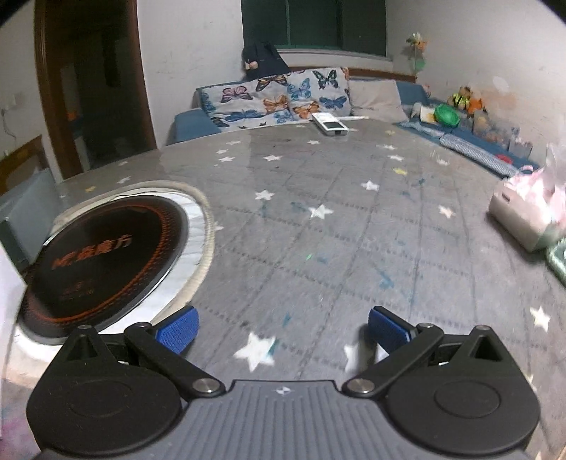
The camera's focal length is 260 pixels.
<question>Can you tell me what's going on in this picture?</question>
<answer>A black gripper with blue-tipped fingers is held over a table in a room, with a round black plate on the left, a white device further back, and assorted items along the right edge.</answer>
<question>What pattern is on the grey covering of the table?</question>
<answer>It has scattered pale stars on a grey background.</answer>
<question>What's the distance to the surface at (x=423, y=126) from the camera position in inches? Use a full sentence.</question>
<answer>The photo places the surface at (x=423, y=126) at a depth of 72.6 inches.</answer>
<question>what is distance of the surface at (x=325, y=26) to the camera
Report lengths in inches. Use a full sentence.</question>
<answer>By my estimate, the surface at (x=325, y=26) is 87.3 inches from the camera.</answer>
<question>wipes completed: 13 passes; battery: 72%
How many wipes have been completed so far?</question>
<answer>13 passes have been completed.</answer>
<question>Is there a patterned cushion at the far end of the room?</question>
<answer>Yes, a white cushion with a colourful butterfly print is there.</answer>
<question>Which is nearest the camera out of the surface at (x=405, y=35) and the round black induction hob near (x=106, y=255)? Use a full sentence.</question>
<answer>Comparing the surface at (x=405, y=35) with the round black induction hob near (x=106, y=255), the nearer to the camera is the round black induction hob near (x=106, y=255).</answer>
